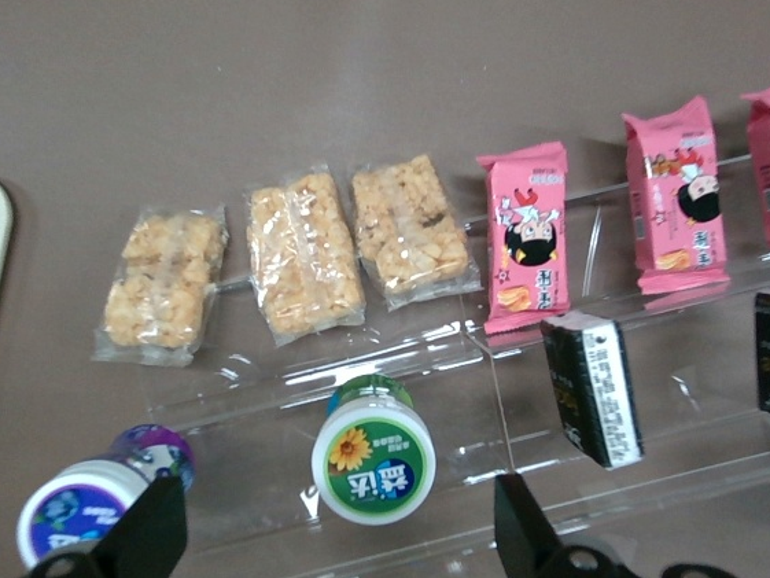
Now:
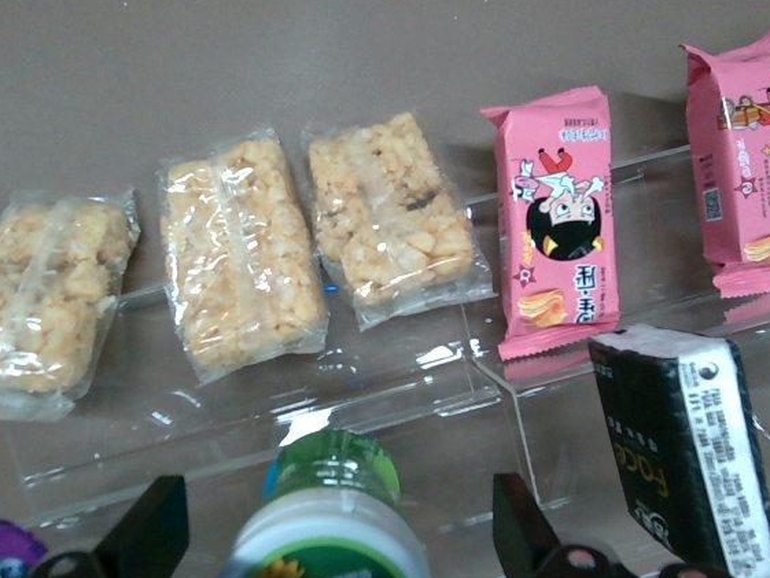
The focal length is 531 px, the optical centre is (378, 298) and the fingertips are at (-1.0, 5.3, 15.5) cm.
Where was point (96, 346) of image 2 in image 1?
[204, 318]
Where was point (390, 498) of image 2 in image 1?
[410, 406]
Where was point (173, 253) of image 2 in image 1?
[257, 253]
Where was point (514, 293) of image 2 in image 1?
[494, 287]
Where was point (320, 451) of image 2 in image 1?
[366, 383]
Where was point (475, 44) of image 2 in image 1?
[476, 101]
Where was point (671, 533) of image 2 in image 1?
[581, 439]
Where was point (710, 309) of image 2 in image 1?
[633, 302]
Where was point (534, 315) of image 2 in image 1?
[508, 303]
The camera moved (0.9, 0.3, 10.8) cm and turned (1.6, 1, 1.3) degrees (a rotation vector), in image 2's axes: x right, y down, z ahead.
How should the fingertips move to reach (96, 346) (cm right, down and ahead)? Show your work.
Match in image 1: (204, 318)
Lens distortion: small
Without the rotation = (204, 318) rotated by (-1.6, -1, -1.3) degrees = (194, 337)
Disparity in x = 194 - 96 = 98 px
Pixels from centre = 194 - 378 = -184 px
Depth = (focal length · move right - pixels from centre · move ahead) / disparity = (531 · 0.9 - (-184) · 10.8) / 98 = (477.9 - (-1987.2)) / 98 = 2465.1 / 98 = 25.2 cm
Right of the camera = (x - centre x) · depth / focal length = (96 - 378) · 25.2 / 531 = -13.4 cm
Down from the camera = (y - centre y) · depth / focal length = (346 - 298) · 25.2 / 531 = 2.3 cm
From the fingertips = (right, down, depth) - fingertips = (-13.4, 2.3, 25.2) - (-1.0, 5.3, 15.5) = (-12.4, -3.0, 9.7) cm
Is that point where the fingertips would close? no
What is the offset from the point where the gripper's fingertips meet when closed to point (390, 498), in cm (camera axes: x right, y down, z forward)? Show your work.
Match in image 1: (410, 406)
Lens distortion: small
Without the rotation = (410, 406) rotated by (-1.6, -1, -1.3) degrees = (403, 421)
Disparity in y = 421 - 498 = -77 px
Pixels from centre = 421 - 298 = 123 px
Depth = (focal length · move down - pixels from centre · move ahead) / disparity = (531 · 0.3 - 123 · 10.8) / (-77) = (159.3 - 1328.4) / (-77) = -1169.1 / (-77) = 15.2 cm
Right of the camera = (x - centre x) · depth / focal length = (390 - 378) · 15.2 / 531 = 0.3 cm
Down from the camera = (y - centre y) · depth / focal length = (498 - 298) · 15.2 / 531 = 5.7 cm
From the fingertips = (right, down, depth) - fingertips = (0.3, 5.7, 15.2) - (-1.0, 5.3, 15.5) = (1.3, 0.4, -0.3) cm
Is that point where the fingertips would close? yes
